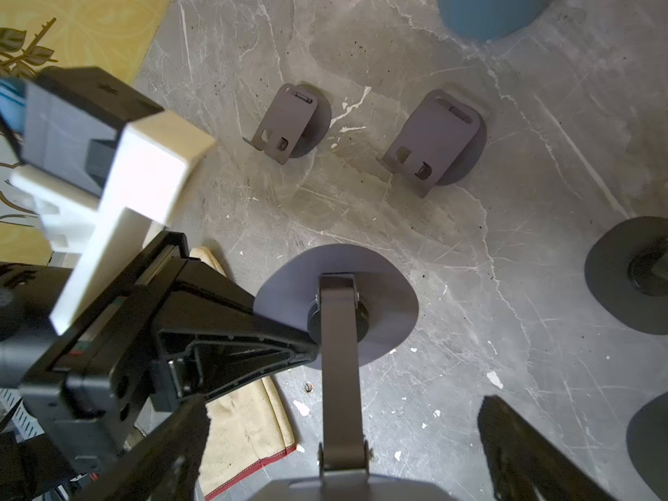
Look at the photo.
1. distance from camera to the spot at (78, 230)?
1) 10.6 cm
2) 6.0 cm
1
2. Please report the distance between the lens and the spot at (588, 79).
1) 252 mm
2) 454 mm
1
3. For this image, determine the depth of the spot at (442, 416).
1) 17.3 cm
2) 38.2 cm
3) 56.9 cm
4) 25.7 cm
4
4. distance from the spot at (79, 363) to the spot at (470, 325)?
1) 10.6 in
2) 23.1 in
1
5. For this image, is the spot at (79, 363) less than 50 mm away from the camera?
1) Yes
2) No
2
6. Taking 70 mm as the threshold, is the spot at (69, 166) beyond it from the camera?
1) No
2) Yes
2
